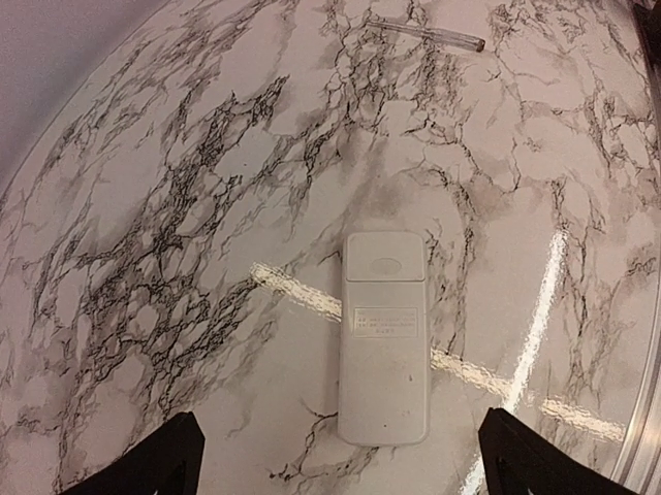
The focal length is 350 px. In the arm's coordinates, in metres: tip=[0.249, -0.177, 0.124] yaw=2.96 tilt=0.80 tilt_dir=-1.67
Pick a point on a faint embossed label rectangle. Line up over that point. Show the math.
Faint embossed label rectangle: pixel (373, 322)
Where the gripper would land: (358, 411)
Gap right in the picture ~ 0.010 m
Gap up in the picture ~ 0.054 m
Picture right, in the arm's axes = (cos(yaw), sin(yaw)) = (cos(2.96), sin(2.96)) = (-0.984, 0.181)
Picture up, in the arm's axes = (-sin(yaw), cos(yaw)) = (-0.181, -0.984)
Move = gap right * picture right + gap up * picture up = 0.010 * (-0.984, 0.181) + 0.054 * (-0.181, -0.984) = (-0.020, -0.051) m
Target = tip + move = (0.249, -0.177) + (-0.020, -0.051) = (0.229, -0.228) m
Distance to move = sqrt((-0.020)**2 + (-0.051)**2) = 0.055 m
Lined up already (within 0.02 m)? 0.055 >= 0.02, so no
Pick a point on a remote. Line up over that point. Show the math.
Remote: pixel (384, 345)
Where the gripper would land: (358, 411)
Gap right in the picture ~ 0.017 m
Gap up in the picture ~ 0.039 m
Picture right, in the arm's axes = (cos(yaw), sin(yaw)) = (cos(2.96), sin(2.96)) = (-0.984, 0.181)
Picture up, in the arm's axes = (-sin(yaw), cos(yaw)) = (-0.181, -0.984)
Move = gap right * picture right + gap up * picture up = 0.017 * (-0.984, 0.181) + 0.039 * (-0.181, -0.984) = (-0.024, -0.035) m
Target = tip + move = (0.249, -0.177) + (-0.024, -0.035) = (0.225, -0.212) m
Distance to move = sqrt((-0.024)**2 + (-0.035)**2) = 0.042 m
Lined up already (within 0.02 m)? 0.042 >= 0.02, so no
